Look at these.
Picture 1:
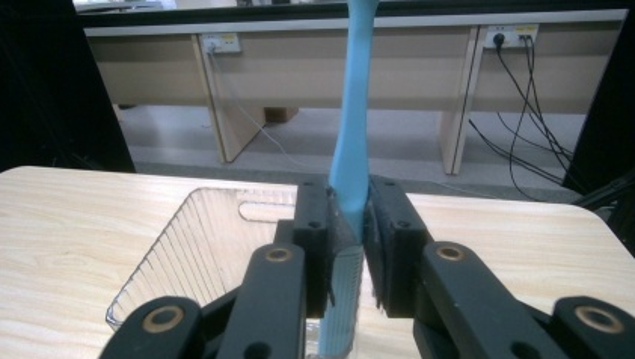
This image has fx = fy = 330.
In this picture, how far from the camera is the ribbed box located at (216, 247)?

Roughly 0.22 m from the viewpoint.

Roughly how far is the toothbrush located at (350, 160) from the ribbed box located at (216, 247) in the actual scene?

~0.16 m

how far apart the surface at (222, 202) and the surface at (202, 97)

roughly 1.55 m

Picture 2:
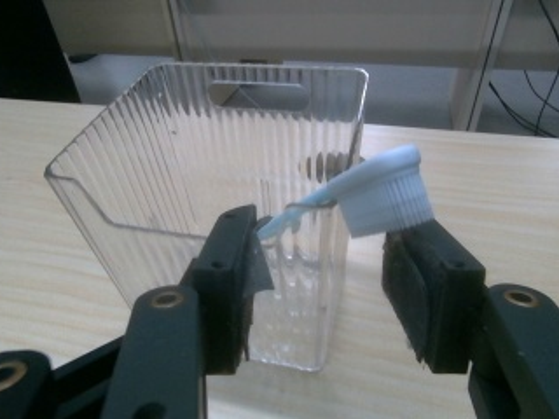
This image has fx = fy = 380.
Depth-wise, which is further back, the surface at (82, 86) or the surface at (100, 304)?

The surface at (82, 86) is further.

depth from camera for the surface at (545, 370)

Around 0.05 m.

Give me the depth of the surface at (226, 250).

Estimated at 0.08 m.

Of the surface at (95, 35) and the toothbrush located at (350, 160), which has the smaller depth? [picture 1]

The closer one is the toothbrush located at (350, 160).

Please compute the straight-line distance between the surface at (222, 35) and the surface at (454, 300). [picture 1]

Looks like 1.58 m.

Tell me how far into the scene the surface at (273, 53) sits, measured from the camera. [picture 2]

That's 1.49 m.

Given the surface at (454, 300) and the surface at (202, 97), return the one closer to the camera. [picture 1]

The surface at (454, 300), I think.

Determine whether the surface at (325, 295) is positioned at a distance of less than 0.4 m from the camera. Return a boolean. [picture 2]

True

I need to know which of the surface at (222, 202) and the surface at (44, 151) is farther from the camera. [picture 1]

The surface at (44, 151), by depth.

